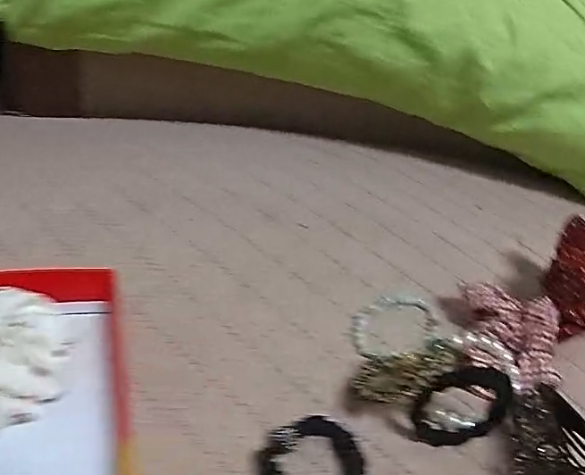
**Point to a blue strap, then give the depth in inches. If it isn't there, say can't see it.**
can't see it

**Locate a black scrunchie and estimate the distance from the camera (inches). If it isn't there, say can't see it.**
column 311, row 470, 9.6 inches

